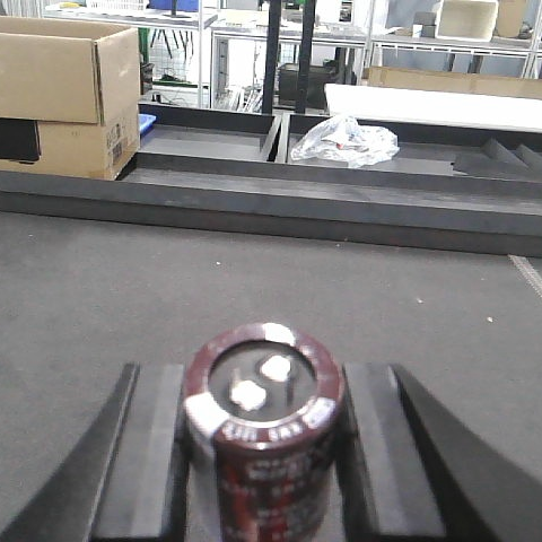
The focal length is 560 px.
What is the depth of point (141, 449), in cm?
8.8
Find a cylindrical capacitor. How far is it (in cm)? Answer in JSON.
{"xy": [267, 446], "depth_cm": 9.1}
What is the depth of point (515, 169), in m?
1.52
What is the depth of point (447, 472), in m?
0.08
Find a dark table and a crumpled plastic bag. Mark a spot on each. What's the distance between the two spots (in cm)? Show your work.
Dark table: at (37, 305), depth ≈ 72.9 cm
Crumpled plastic bag: at (343, 140), depth ≈ 160.3 cm
Difference in the image plane ≈ 65.8 cm
Depth difference = 160.3 − 72.9 = 87.4 cm
Straight-line distance = √(difference in the image plane² + depth difference²) = √(65.8² + 87.4²) = 109.4 cm
